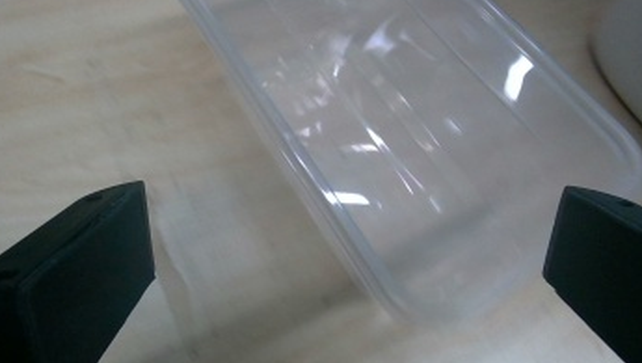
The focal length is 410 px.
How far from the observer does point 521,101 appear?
23.7 centimetres

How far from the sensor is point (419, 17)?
0.255m

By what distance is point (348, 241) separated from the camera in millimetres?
181

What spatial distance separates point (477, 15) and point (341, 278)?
0.199 metres

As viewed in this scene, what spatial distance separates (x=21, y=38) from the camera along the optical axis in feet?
0.656

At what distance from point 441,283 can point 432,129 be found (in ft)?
0.270

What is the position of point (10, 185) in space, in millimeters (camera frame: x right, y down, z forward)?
(-132, 2, 166)

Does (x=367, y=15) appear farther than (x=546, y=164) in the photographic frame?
Yes

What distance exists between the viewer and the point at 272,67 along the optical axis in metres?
0.218

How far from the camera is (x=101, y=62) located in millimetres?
202

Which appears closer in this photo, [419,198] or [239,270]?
[239,270]

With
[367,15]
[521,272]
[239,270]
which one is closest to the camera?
[239,270]

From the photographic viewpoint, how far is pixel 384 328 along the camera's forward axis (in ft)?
0.545

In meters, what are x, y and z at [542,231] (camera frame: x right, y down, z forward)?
(0.109, 0.025, 0.200)

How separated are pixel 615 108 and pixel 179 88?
0.829 ft

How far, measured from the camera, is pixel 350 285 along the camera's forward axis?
0.172 m

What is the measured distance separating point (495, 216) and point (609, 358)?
75 millimetres

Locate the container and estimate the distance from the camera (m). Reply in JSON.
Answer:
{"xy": [401, 136], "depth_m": 0.211}
